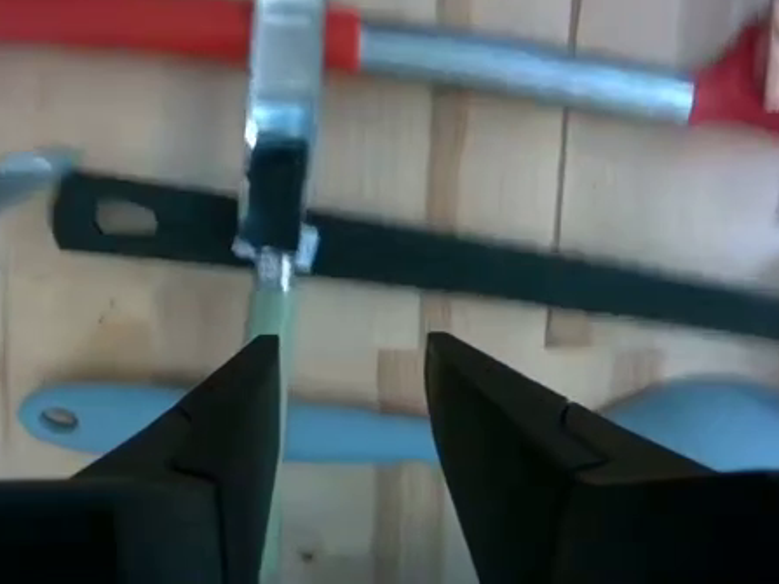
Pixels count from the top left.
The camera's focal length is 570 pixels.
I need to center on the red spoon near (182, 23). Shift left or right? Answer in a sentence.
That's left.
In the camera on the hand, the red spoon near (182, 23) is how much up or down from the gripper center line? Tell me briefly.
Target offset 6 centimetres up.
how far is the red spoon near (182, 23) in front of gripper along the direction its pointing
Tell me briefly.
7 centimetres from the fingertips.
